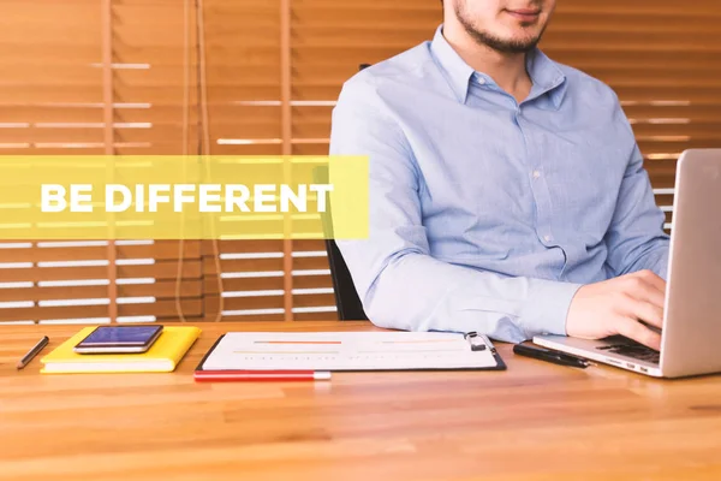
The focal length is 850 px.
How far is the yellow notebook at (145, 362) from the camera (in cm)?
98.3
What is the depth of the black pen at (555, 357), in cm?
102.2
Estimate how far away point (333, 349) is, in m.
1.052
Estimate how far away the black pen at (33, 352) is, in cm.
105.8
